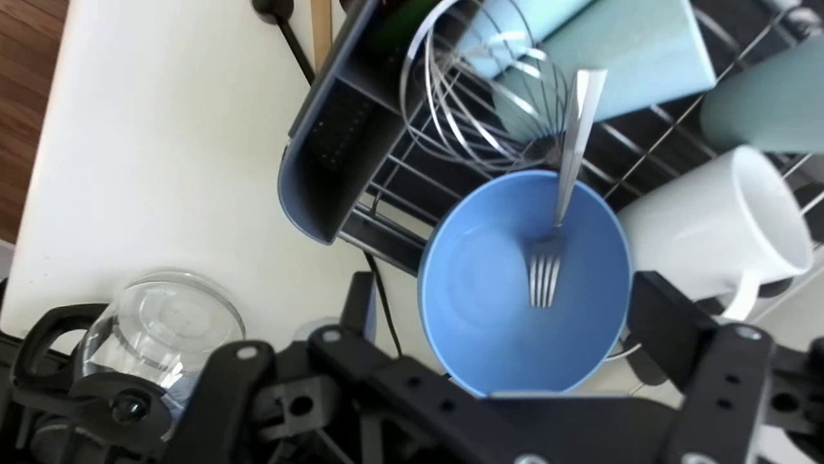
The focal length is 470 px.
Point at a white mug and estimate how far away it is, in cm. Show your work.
Location: (714, 220)
Endpoints: (683, 175), (753, 305)
Span in pixels = √((753 - 683)² + (305 - 175)²) = 148 px
True span ≈ 10.3 cm
Depth = focal length · true span / span in pixels = 470 · 10.3 / 148 = 32.7 cm
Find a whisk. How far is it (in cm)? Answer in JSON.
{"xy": [476, 96], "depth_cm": 37.3}
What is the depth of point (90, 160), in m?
0.470
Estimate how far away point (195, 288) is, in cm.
53.9
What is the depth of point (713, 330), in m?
0.122
